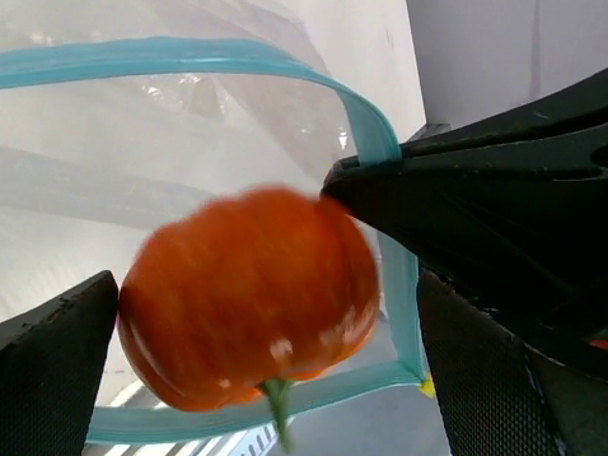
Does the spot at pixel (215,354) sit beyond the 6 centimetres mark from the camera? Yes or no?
Yes.
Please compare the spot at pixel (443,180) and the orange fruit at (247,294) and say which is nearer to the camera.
The orange fruit at (247,294).
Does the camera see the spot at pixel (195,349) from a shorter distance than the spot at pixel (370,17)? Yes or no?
Yes.
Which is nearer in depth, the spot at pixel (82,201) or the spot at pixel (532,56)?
The spot at pixel (82,201).
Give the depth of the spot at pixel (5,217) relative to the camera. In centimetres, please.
Approx. 26.2 centimetres.
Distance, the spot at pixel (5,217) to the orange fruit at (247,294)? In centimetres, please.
Approx. 20.7 centimetres.
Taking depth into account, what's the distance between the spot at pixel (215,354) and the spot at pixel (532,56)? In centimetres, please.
Approx. 68.2 centimetres.
